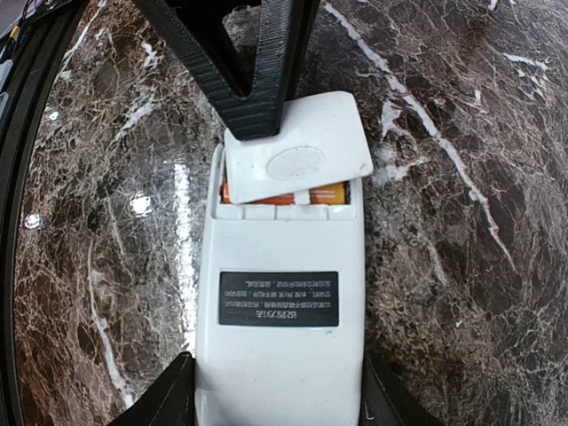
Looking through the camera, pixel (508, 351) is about 89 mm away.
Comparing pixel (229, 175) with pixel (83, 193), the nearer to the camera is pixel (229, 175).
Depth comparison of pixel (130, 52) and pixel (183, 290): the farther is pixel (130, 52).
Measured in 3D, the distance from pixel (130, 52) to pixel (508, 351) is 254 mm.
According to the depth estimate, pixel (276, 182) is 99 mm from the camera.
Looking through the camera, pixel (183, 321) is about 108 mm away.
